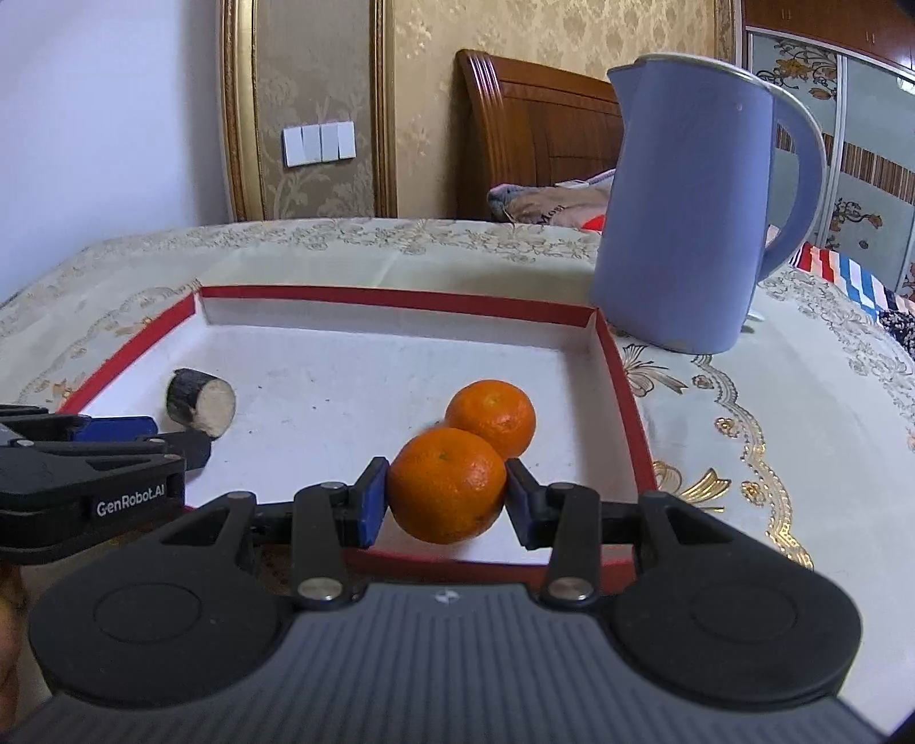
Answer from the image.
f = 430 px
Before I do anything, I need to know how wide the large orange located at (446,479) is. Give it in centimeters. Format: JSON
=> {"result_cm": 3.5}
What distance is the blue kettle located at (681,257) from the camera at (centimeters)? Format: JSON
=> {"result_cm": 28.1}
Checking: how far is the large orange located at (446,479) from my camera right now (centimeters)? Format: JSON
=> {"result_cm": 12.0}
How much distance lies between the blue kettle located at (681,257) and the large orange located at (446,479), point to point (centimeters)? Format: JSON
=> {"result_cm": 26.6}
